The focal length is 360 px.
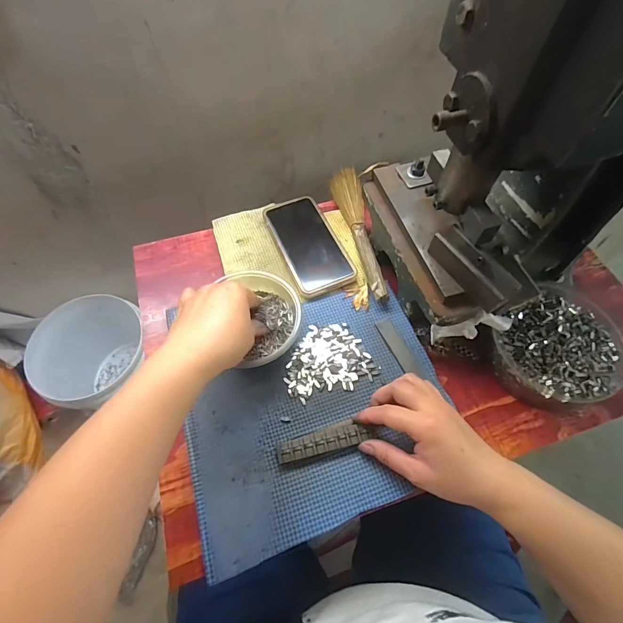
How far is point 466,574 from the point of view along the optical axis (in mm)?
405

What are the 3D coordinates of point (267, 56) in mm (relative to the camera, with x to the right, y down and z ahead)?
(-60, -348, 487)

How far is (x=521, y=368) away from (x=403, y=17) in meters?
0.470

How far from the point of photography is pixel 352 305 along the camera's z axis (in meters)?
0.439

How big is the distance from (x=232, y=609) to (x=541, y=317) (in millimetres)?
484

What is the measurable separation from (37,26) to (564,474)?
149.6 centimetres

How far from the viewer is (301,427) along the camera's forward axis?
370 mm

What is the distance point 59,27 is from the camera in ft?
1.422

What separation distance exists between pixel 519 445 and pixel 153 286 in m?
0.463

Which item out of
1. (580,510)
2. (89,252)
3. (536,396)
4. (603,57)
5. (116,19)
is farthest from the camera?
(89,252)

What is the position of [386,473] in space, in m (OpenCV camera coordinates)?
(0.071, 0.155, 0.340)

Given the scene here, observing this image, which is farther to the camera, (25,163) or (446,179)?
(25,163)

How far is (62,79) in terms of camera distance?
0.482 meters

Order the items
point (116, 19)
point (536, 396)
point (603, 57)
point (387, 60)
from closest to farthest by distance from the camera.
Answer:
1. point (603, 57)
2. point (536, 396)
3. point (116, 19)
4. point (387, 60)

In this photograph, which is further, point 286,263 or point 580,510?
point 286,263

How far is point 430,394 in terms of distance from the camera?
346 millimetres

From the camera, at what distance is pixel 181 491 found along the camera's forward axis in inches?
13.86

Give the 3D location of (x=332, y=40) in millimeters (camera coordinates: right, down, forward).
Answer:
(29, -371, 488)

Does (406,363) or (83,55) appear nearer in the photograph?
(406,363)

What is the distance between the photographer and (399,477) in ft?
1.099

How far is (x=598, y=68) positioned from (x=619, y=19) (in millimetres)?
22

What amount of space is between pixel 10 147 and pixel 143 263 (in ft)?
1.029

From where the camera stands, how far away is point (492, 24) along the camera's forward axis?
0.243 m
